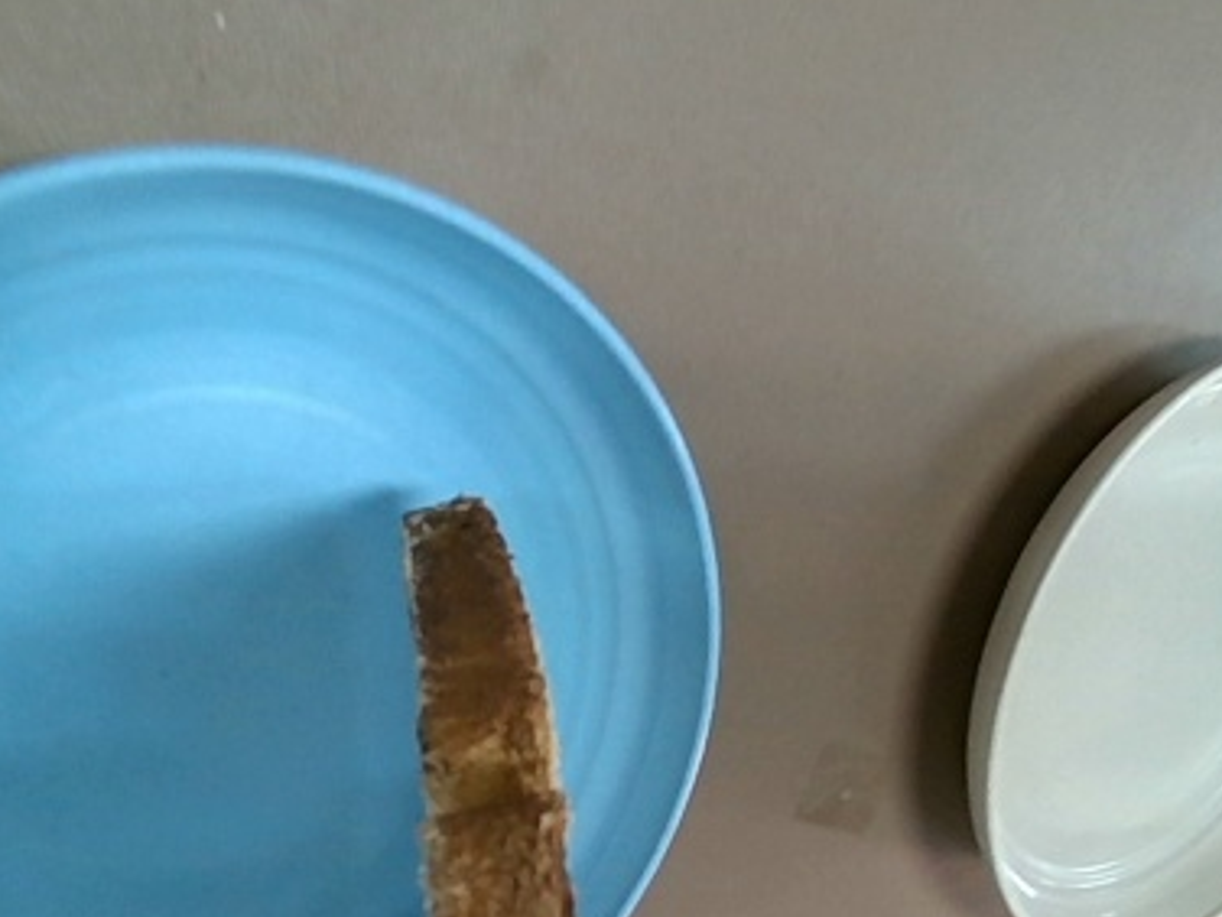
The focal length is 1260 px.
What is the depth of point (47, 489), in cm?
21.5
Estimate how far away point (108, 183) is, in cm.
18.6
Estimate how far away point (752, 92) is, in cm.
26.7
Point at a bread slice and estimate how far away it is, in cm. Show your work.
Position in the image: (502, 905)
Edge pixels: (424, 843), (567, 836)
Span in the image = √((567 - 424)² + (843 - 836)²) = 143 px
Real span ≈ 1.4 cm
Distance = focal length · real span / span in the image = 1260 · 1.4 / 143 = 12.3 cm
